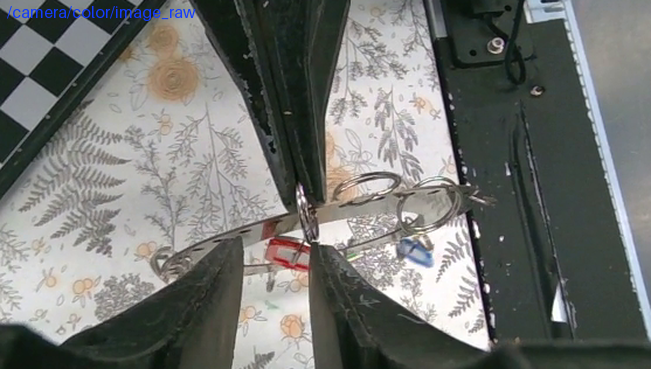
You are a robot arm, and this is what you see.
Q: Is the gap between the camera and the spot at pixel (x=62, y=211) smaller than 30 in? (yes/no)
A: Yes.
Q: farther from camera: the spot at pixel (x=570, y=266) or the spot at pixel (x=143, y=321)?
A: The spot at pixel (x=570, y=266) is farther.
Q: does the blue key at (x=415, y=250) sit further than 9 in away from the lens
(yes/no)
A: Yes.
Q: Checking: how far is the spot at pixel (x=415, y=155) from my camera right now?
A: That's 17.4 in.
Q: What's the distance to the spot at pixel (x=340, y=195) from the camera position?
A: Close to 16.8 in.
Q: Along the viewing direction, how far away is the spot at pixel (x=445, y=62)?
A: Roughly 18.2 in.
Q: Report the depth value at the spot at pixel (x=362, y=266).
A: It's 16.4 in away.
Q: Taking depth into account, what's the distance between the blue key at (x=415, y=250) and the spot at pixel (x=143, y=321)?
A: About 14.0 in, straight-line.
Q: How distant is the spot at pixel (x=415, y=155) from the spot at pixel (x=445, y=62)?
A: 3.6 in or so.
